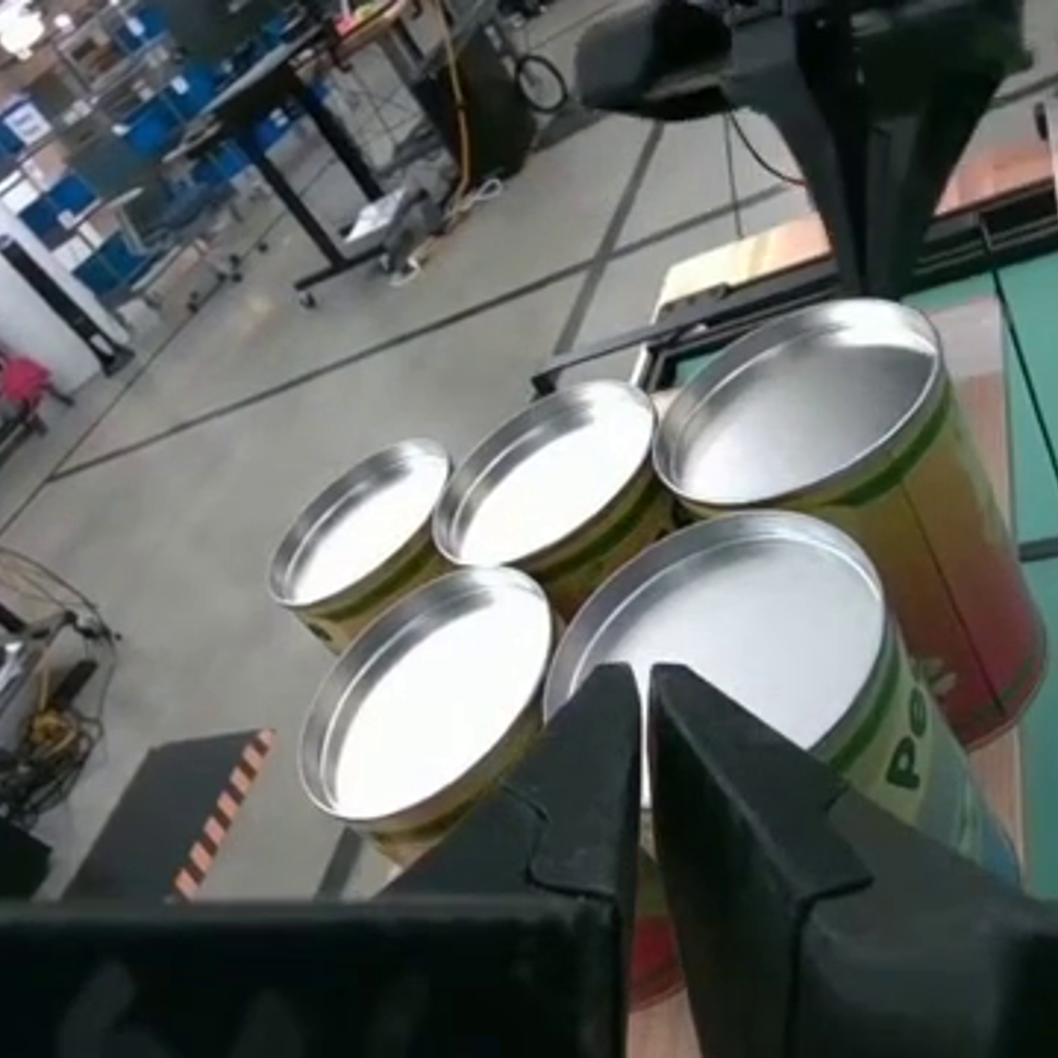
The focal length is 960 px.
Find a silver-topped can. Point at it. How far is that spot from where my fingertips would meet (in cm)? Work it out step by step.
Where the fingertips would meet: pixel (643, 704), depth: about 11.0 cm
Silver-topped can: pixel (354, 556), depth: about 27.8 cm
Forward = object depth - fingertip depth = 27.8 - 11.0 = 16.8 cm
Right of the fingertips: about -6.9 cm
Down from the fingertips: about -1.4 cm
Distance = sqrt(forward^2 + right^2 + down^2) = sqrt(16.8^2 + (-6.9)^2 + (-1.4)^2) = 18.2 cm
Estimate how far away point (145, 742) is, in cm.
253.6
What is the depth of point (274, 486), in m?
3.286
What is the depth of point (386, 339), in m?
3.714
